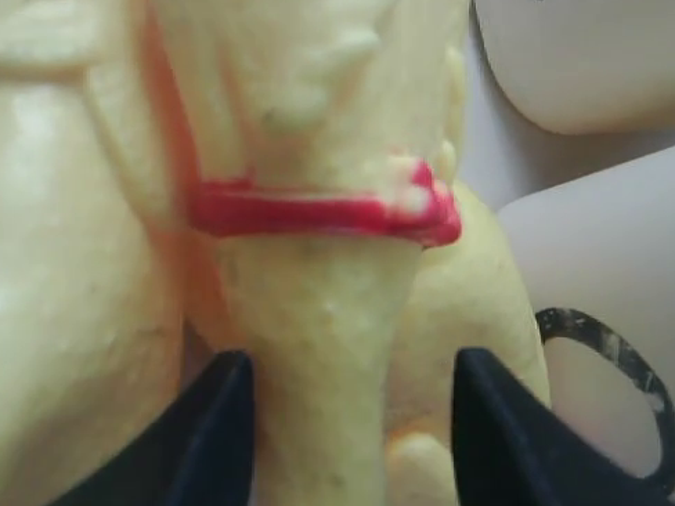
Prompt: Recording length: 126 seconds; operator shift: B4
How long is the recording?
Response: The recording is 126 seconds long.

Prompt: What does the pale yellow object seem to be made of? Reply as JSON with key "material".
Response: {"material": "painted ceramic or plastic"}

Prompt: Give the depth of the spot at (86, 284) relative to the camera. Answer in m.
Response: 0.116 metres

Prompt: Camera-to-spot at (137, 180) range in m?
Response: 0.126 metres

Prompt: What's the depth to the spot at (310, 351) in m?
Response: 0.112 metres

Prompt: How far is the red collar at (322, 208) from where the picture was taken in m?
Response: 0.104 metres

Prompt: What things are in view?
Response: In view are a glossy pale yellow figure with a red band, smooth white shapes, a dark curved band and two dark gripper fingers.

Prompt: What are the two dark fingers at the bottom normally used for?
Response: They are normally used for gripping and holding objects.

